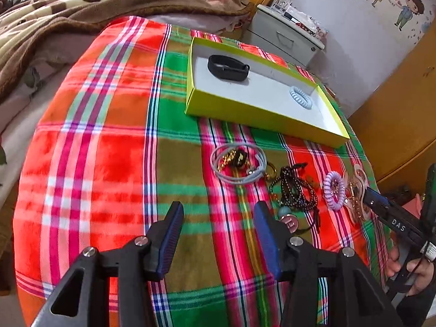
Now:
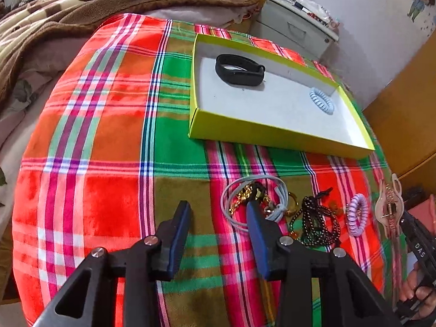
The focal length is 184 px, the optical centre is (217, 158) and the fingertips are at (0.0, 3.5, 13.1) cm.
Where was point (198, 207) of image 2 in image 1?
[192, 163]
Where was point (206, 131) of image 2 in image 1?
[200, 107]
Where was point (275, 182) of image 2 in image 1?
[255, 150]
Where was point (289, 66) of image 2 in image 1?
[272, 67]
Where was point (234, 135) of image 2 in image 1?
[223, 114]
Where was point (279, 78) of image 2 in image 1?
[263, 77]
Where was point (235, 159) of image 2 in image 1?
[222, 132]
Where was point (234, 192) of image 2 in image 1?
[220, 154]
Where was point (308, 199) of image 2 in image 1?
[285, 168]
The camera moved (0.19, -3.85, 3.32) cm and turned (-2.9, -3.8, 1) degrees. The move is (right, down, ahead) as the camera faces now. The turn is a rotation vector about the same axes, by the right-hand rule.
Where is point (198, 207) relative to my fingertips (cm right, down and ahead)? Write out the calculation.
Same point in image 1: (192, 163)
Lens distortion: small
With the camera's turn undone = (192, 163) rotated by (2.9, 3.8, -1) degrees = (204, 154)
Parallax in y = 154 - 207 = -53 px
Pixels from centre = 154 - 158 = -4 px
Depth = (focal length * move down - pixels from centre * move ahead) / parallax = (184 * (-3.85) - (-4) * 3.32) / (-53) = (-708.4 - (-13.28)) / (-53) = -695.12 / (-53) = 13.1 cm
Right of the camera = (x - centre x) * depth / focal length = (198 - 217) * 13.1 / 184 = -1.4 cm
Down from the camera = (y - centre y) * depth / focal length = (207 - 158) * 13.1 / 184 = 3.5 cm
From the fingertips = (right, down, depth) - fingertips = (-1.4, 3.5, 13.1) - (0.0, 3.5, 13.1) = (-1.4, 0.0, 0.0) cm
Between the fingers? yes
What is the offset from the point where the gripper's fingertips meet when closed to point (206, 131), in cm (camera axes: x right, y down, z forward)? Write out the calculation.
Same point in image 1: (200, 107)
Lens distortion: small
With the camera's turn undone = (200, 107) rotated by (2.9, 3.8, -1) degrees = (211, 97)
Parallax in y = 97 - 131 = -34 px
Pixels from centre = 97 - 158 = -61 px
Depth = (focal length * move down - pixels from centre * move ahead) / parallax = (184 * (-3.85) - (-61) * 3.32) / (-34) = (-708.4 - (-202.52)) / (-34) = -505.88 / (-34) = 14.9 cm
Right of the camera = (x - centre x) * depth / focal length = (206 - 217) * 14.9 / 184 = -0.9 cm
Down from the camera = (y - centre y) * depth / focal length = (131 - 158) * 14.9 / 184 = -2.2 cm
From the fingertips = (right, down, depth) - fingertips = (-0.9, -2.2, 14.9) - (0.0, 3.5, 13.1) = (-0.9, -5.7, 1.8) cm
Between the fingers? no
